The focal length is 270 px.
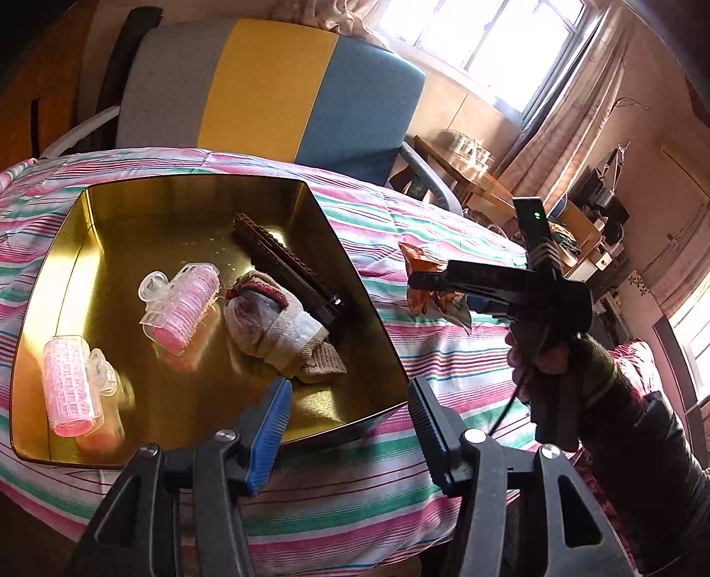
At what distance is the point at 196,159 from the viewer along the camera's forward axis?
346 millimetres

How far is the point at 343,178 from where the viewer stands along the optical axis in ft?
1.522

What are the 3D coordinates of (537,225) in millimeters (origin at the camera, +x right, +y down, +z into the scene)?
(156, -70, 179)

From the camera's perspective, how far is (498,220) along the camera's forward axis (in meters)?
1.235

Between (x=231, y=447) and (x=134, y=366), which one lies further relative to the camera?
(x=134, y=366)

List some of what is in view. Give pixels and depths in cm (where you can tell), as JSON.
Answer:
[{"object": "dark comb", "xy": [284, 262], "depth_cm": 24.0}, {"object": "gold tin box", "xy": [337, 248], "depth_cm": 24.1}, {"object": "rolled sock", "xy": [275, 320], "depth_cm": 17.1}, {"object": "cluttered side table", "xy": [470, 173]}, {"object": "bag", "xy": [422, 266], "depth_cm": 27.5}]

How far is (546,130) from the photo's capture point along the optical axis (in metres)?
0.978

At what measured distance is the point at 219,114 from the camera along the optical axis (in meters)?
0.675

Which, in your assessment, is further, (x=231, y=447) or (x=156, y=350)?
(x=156, y=350)

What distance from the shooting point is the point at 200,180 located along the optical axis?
0.242m

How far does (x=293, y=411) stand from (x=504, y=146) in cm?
176.0

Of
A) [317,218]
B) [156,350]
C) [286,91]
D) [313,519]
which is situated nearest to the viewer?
[313,519]

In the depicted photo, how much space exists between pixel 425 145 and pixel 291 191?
104.9 centimetres

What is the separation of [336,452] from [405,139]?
1.406 meters

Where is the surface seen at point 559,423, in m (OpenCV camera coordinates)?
(0.162, 0.087, 0.149)

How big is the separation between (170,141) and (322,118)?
22.01 inches

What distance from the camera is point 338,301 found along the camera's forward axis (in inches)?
8.83

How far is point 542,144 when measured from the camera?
3.442 feet
